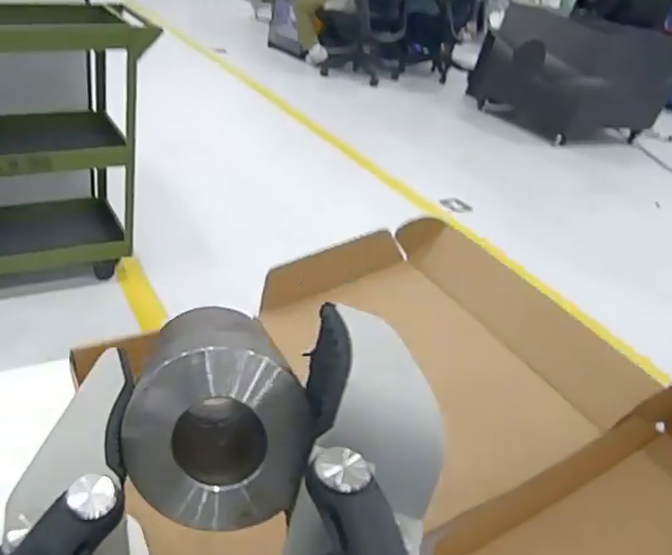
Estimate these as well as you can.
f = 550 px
Point (665, 97) is at a depth of 3.89 m.
Between the metal cylinder at (215, 445) and point (387, 250), the one closer to the camera is the metal cylinder at (215, 445).
In camera coordinates, point (654, 211) has a depth of 3.24 m.
